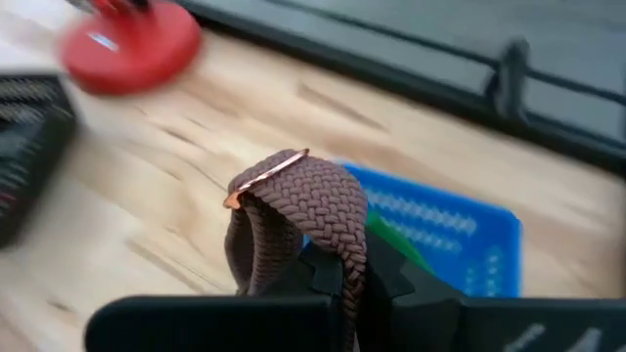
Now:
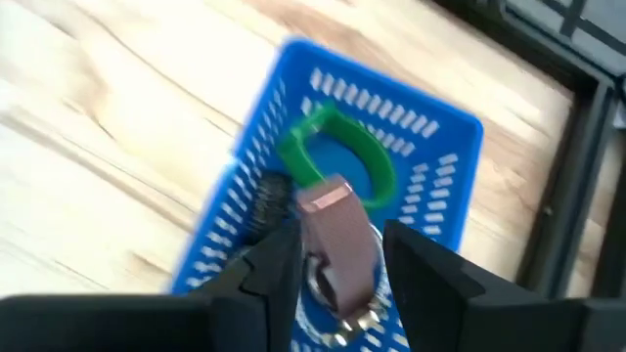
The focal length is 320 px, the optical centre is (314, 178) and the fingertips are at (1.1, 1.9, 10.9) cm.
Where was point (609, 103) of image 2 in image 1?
out of view
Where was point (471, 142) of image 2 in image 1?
[509, 233]
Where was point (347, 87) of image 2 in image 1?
[387, 197]
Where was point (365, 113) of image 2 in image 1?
[408, 218]
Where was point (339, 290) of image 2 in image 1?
out of view
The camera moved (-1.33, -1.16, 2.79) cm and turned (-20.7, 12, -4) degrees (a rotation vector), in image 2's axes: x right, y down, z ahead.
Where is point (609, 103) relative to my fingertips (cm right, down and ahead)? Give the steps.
Match in image 1: out of view, so can't triangulate
Depth by eye ≈ 24.3 cm
Right of the camera ≈ 22.7 cm
Down from the camera ≈ -5.8 cm
From the fingertips = (right, down, depth) − fingertips = (22.7, -5.8, 24.3) − (1.1, 1.9, 10.9) = (21.6, -7.7, 13.4) cm
If I closed now, would that point be between the fingertips? no
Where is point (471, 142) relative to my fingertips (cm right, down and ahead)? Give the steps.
Match in image 1: (509, 233)
Lens distortion: small
Without the rotation = (509, 233) rotated by (20.7, -12, 4) degrees = (426, 126)
Disparity in x = 426 − 471 = -45 px
Pixels from centre = 426 − 314 = 112 px
Depth = (focal length × move right − pixels from centre × move ahead) ÷ disparity = (320 × (-1.33) − 112 × 2.79) ÷ (-45) = (-425.6 − 312.48) ÷ (-45) = -738.08 ÷ (-45) = 16.4 cm
Right of the camera = (x − centre x) × depth ÷ focal length = (471 − 314) × 16.4 ÷ 320 = 8.0 cm
Down from the camera = (y − centre y) × depth ÷ focal length = (142 − 178) × 16.4 ÷ 320 = -1.8 cm
From the fingertips = (right, down, depth) − fingertips = (8.0, -1.8, 16.4) − (1.1, 1.9, 10.9) = (6.9, -3.7, 5.5) cm
If I closed now, would that point be between the fingertips? no
